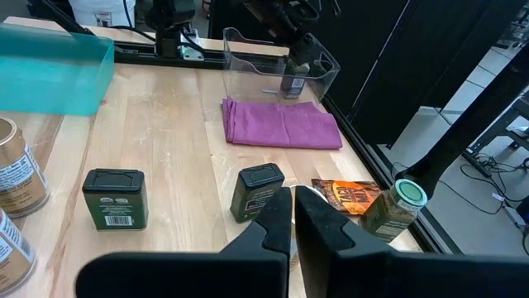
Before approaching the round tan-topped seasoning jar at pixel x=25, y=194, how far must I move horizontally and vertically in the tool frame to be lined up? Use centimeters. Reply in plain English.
The in-plane displacement from the gripper axis to the round tan-topped seasoning jar at pixel x=25, y=194 amounts to 28.6 centimeters left and 9.8 centimeters down.
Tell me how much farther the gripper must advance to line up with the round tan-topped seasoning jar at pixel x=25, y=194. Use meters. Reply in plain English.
Along the gripper's pointing direction, the round tan-topped seasoning jar at pixel x=25, y=194 lies ahead of the fingertips by 0.170 meters.
